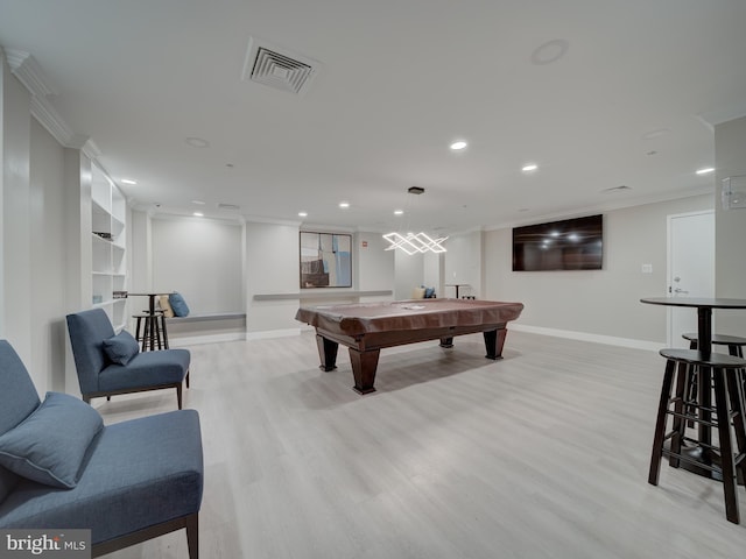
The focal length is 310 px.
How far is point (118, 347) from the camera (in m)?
2.550
